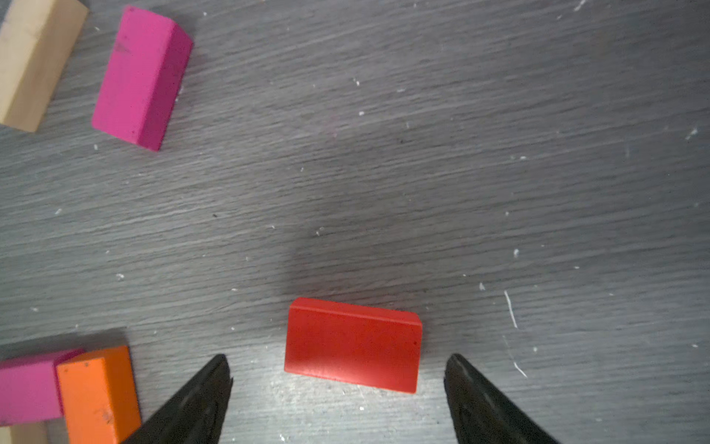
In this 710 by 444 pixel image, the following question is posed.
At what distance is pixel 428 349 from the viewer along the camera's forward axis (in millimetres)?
121

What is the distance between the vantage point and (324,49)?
0.126 meters

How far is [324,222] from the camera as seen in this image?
126mm

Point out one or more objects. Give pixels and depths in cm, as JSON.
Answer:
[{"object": "grey desk", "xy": [499, 173], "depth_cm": 11.6}]

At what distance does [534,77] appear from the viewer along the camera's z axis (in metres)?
0.115

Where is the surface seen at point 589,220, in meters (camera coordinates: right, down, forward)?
(0.112, -0.001, 0.112)

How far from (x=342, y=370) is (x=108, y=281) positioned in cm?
14.0

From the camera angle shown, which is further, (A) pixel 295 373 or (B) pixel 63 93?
(B) pixel 63 93

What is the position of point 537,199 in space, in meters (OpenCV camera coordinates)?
(0.090, -0.010, 0.115)

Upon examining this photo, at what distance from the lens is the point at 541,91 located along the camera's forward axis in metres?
0.114

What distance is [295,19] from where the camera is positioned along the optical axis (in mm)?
128

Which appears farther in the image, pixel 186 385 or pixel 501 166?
pixel 501 166

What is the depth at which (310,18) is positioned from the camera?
127 mm

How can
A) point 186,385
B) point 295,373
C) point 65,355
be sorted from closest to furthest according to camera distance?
1. point 186,385
2. point 295,373
3. point 65,355

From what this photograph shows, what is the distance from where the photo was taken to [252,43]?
0.130 m

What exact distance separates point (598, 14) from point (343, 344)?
179mm

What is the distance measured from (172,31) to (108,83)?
0.039 metres

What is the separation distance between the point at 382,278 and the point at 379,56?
0.336 feet
